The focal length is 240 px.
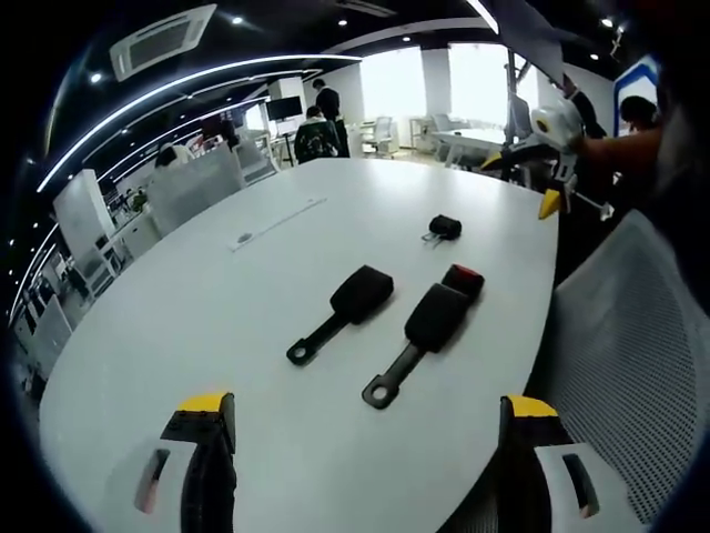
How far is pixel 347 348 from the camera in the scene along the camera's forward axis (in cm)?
26.1

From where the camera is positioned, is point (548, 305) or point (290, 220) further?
point (290, 220)

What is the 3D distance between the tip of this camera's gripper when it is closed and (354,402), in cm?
11.3

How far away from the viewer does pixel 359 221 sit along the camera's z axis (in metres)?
0.476

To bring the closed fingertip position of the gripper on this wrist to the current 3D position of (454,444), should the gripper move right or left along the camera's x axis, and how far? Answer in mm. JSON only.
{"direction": "right", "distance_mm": 76}

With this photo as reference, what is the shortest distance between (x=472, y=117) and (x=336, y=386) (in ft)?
13.899

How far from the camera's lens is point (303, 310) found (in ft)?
1.018

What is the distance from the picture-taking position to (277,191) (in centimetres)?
73.4

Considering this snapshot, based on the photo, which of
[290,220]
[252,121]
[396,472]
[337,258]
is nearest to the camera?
[396,472]

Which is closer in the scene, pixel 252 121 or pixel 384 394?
pixel 384 394

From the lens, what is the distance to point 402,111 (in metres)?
3.467

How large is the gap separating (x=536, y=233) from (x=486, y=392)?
1.205 feet

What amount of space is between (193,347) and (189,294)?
0.499 ft

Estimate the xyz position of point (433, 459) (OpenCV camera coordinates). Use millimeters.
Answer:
(59, 154, 158)

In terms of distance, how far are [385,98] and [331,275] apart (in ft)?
15.333

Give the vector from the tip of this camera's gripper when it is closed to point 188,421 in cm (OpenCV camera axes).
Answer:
(-7.3, -0.4, -5.6)

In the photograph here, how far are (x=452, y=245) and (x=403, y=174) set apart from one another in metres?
0.421

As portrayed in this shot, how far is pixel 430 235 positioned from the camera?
1.327ft

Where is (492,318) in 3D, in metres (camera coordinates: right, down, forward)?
(0.156, 0.044, 0.261)

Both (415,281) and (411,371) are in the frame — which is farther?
(415,281)

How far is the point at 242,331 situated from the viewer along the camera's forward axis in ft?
0.961

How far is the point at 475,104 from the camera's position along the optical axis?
8.825 feet

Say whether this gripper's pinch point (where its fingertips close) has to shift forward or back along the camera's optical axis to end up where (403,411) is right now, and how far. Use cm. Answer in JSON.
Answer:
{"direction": "forward", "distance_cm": 8.2}

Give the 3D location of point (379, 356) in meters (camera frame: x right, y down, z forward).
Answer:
(0.015, 0.080, 0.247)

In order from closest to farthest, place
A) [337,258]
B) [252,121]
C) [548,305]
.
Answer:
[548,305]
[337,258]
[252,121]

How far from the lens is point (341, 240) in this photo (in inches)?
16.96

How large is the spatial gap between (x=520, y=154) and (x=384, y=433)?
0.434 m
